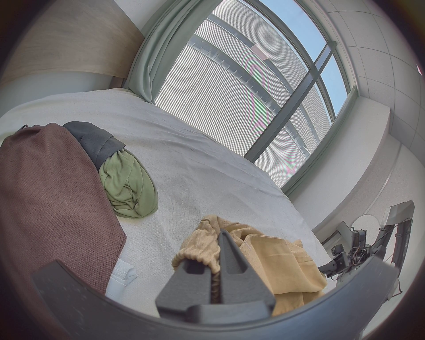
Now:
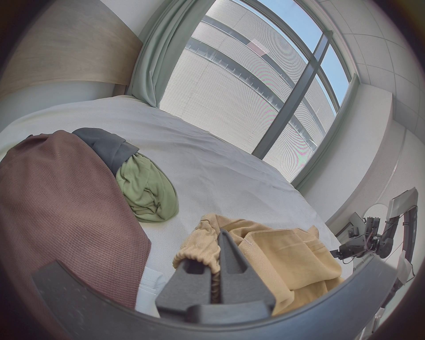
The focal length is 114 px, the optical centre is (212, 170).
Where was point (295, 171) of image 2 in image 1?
[286, 177]
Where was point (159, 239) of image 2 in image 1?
[134, 234]
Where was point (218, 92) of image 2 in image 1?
[215, 93]
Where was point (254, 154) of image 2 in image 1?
[245, 157]
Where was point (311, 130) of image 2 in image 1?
[306, 137]
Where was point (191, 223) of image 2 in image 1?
[168, 221]
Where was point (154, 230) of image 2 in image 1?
[130, 225]
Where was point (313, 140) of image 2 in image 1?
[307, 147]
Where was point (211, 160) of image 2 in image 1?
[199, 160]
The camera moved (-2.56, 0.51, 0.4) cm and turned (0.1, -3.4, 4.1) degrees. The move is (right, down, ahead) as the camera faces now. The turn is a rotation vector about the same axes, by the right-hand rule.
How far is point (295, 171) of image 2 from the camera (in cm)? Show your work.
In image 1: (286, 177)
Lens distortion: too large to triangulate
Estimated depth ≈ 171.0 cm
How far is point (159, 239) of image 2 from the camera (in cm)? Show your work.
In image 1: (134, 234)
Lens distortion: too large to triangulate
Estimated depth ≈ 14.3 cm
